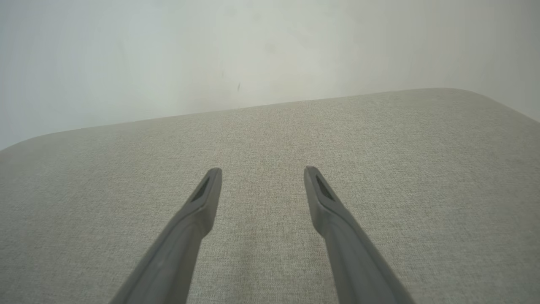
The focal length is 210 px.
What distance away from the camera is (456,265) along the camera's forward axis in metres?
0.130

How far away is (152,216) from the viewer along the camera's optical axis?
193 millimetres

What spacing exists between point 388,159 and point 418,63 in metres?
0.434

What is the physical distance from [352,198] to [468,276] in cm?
8.9

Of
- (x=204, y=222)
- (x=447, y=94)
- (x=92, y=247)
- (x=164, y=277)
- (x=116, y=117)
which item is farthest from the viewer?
(x=116, y=117)

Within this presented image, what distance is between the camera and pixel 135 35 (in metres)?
0.480

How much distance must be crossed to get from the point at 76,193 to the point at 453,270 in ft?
1.200

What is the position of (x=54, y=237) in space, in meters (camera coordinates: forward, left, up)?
(0.188, 0.210, -0.067)

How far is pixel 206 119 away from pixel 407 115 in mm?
317

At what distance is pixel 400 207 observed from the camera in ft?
0.549

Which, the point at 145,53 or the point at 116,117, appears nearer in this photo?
the point at 145,53

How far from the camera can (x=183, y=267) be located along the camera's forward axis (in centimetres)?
6.8

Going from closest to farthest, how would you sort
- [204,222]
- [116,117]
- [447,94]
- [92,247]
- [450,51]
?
[204,222] < [92,247] < [447,94] < [450,51] < [116,117]

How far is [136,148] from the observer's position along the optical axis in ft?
0.989

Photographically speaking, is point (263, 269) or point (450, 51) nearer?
point (263, 269)

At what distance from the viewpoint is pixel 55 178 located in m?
0.264

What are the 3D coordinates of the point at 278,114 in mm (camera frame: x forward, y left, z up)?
(338, -12, 89)

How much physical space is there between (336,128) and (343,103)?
0.104 metres

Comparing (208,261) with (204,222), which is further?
(208,261)

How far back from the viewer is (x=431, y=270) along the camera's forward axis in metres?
0.131

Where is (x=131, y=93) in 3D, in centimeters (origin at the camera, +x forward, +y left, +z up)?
(56.4, 39.0, 21.0)

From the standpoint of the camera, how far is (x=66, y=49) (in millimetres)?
501

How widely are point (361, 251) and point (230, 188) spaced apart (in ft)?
0.518
